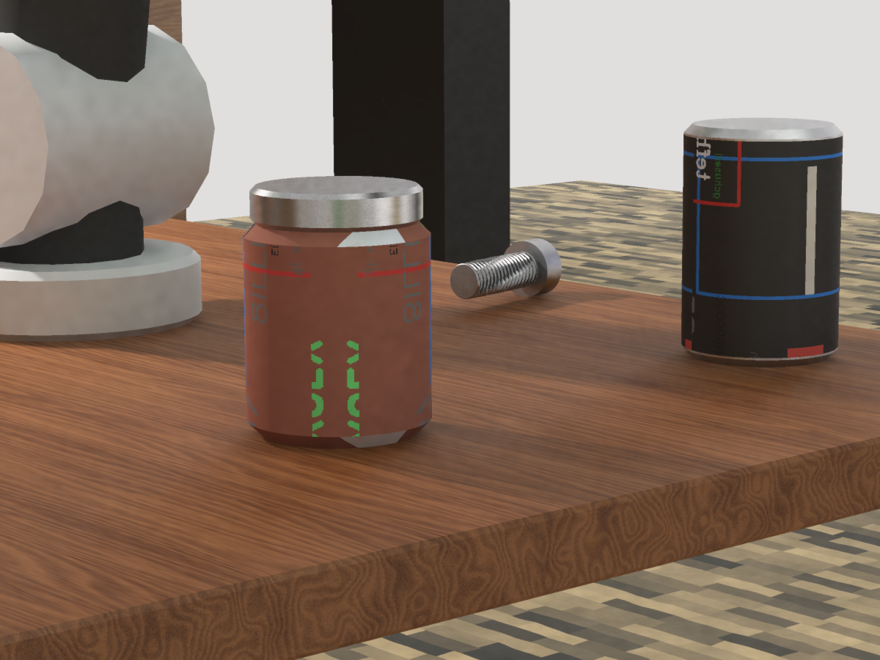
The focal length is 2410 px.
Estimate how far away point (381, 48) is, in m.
3.760
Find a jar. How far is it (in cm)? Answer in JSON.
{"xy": [337, 312], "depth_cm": 93.7}
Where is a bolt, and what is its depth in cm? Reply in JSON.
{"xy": [510, 271], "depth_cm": 129.6}
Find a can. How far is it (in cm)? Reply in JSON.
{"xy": [761, 241], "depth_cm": 110.3}
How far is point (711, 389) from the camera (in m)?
1.067
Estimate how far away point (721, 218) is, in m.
1.108
